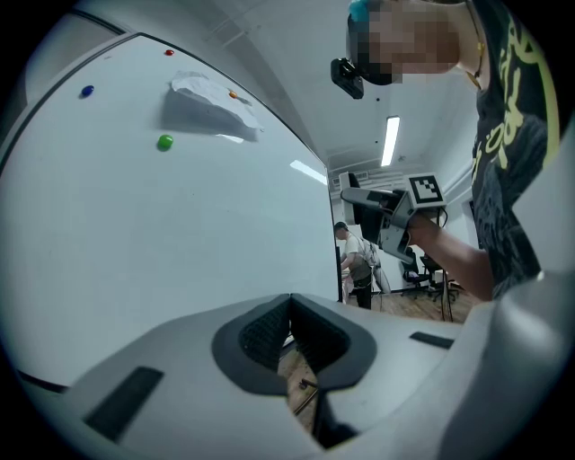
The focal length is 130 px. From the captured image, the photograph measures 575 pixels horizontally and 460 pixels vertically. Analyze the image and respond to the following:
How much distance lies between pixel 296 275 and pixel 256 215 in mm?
234

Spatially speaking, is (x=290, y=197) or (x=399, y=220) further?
(x=290, y=197)

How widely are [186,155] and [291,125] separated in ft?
9.65

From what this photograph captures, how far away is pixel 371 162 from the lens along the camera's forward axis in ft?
10.61

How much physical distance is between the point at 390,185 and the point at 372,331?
4634mm

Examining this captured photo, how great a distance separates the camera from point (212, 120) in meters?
0.27

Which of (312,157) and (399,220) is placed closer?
(399,220)

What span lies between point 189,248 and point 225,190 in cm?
15.0

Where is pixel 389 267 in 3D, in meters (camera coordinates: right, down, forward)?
(2.844, 1.078, 3.162)

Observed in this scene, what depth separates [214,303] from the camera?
8.69 inches

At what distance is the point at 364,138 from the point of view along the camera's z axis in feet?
8.39

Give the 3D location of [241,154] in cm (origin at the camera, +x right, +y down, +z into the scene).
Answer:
(-12.9, -20.9, 33.8)

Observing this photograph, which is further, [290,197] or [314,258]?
[314,258]

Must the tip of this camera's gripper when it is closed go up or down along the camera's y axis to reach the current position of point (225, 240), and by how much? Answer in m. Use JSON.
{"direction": "up", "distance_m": 0.029}

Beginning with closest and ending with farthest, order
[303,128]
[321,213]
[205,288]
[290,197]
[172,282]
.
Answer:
[172,282] < [205,288] < [290,197] < [321,213] < [303,128]

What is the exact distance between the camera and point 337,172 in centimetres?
380.4

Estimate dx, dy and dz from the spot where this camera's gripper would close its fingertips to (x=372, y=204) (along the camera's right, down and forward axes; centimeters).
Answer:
(14.7, -9.8, 11.1)

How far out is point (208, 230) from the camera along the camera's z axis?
0.802 ft

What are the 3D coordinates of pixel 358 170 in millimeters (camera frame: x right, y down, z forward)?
(2189, -1792, 3661)

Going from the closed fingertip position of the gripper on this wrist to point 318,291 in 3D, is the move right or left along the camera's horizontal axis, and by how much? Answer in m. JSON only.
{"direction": "right", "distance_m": 0.119}

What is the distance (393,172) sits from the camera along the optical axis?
3.23 metres

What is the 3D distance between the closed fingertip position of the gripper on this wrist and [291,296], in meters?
0.01

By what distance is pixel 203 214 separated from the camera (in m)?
0.24

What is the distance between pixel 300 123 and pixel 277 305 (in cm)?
315.4

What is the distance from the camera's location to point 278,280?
0.36 meters

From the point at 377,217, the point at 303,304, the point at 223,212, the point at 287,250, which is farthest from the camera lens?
the point at 287,250

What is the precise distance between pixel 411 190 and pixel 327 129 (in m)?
3.13
